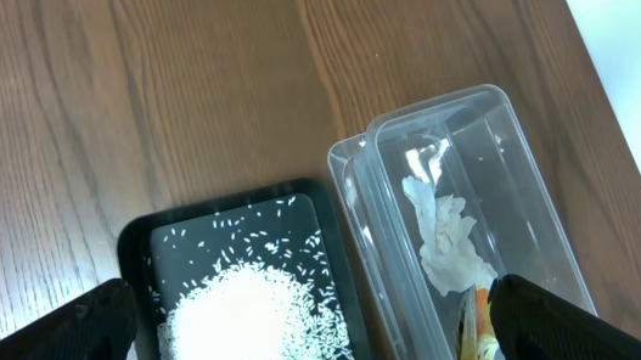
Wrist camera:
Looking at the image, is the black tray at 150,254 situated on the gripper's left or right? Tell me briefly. Left!
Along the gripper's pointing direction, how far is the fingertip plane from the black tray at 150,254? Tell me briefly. 216 mm more.
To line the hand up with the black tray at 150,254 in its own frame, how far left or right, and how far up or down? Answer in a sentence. The gripper should go 148 mm to the left and 167 mm down.
